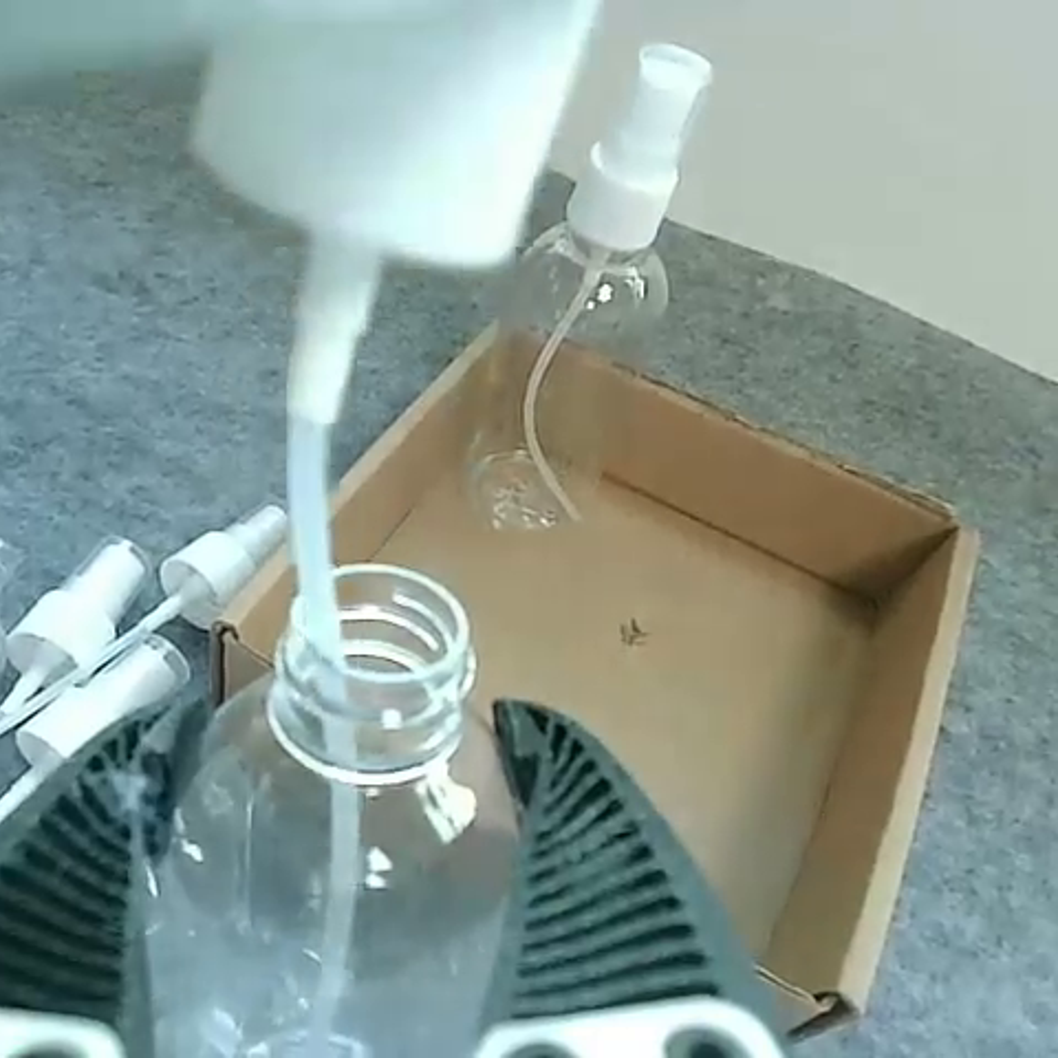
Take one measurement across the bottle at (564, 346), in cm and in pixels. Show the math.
True size ≈ 14.4 cm
Endpoints: (491, 524), (686, 51)
Size in pixels = sqrt((686 - 491)^2 + (524 - 51)^2) = 512 px
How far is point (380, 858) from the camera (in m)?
0.11
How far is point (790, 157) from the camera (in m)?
0.42
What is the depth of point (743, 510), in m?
0.31
